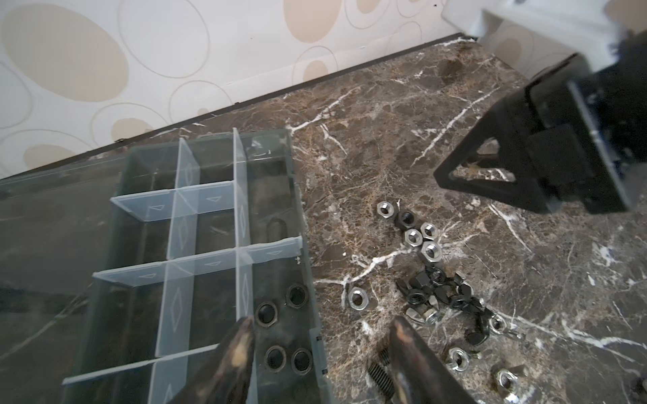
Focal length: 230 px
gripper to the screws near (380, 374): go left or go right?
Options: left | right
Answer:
right
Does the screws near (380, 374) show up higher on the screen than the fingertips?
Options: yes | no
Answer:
no
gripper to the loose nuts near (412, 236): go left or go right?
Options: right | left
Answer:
right
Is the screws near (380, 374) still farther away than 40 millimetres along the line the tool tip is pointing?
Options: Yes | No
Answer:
Yes
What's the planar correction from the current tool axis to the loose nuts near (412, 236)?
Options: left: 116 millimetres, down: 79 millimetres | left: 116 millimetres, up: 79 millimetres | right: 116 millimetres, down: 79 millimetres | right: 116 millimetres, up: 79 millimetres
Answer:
right: 116 millimetres, down: 79 millimetres
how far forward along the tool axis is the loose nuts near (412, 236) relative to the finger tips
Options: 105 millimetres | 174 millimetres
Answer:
174 millimetres
